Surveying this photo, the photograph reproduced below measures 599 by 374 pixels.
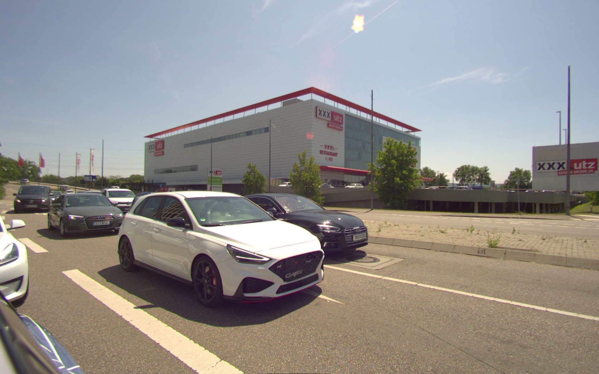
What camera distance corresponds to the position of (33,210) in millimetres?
20925

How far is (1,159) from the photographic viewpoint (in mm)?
60843

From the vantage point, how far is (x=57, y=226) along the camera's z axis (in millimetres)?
10397

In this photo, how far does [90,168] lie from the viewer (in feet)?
244

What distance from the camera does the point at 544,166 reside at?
29656 millimetres

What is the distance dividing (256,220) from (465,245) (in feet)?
16.6

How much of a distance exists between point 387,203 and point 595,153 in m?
18.3

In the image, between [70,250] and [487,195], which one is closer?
[70,250]

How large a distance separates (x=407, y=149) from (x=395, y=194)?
4.99 meters

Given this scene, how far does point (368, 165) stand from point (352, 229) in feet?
95.6

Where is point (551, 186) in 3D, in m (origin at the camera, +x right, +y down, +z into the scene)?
(24.10, 0.06, 29.29)

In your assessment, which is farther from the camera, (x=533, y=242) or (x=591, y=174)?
(x=591, y=174)

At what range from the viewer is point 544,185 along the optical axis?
29666 mm

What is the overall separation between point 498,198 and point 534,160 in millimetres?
5701

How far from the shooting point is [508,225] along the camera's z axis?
16.2 metres

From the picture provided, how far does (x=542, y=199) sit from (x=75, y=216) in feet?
146

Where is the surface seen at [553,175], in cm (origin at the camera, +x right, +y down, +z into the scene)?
(2431, -99, 2920)

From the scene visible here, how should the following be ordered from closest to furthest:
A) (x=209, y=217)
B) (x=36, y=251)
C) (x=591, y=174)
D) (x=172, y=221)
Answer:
(x=172, y=221) → (x=209, y=217) → (x=36, y=251) → (x=591, y=174)

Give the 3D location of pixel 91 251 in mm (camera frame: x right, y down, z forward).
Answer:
(-4985, 1560, 7630)

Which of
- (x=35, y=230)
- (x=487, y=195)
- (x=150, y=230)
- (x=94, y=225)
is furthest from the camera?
(x=487, y=195)

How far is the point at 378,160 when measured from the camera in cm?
3488

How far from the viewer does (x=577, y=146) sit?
28.1 m
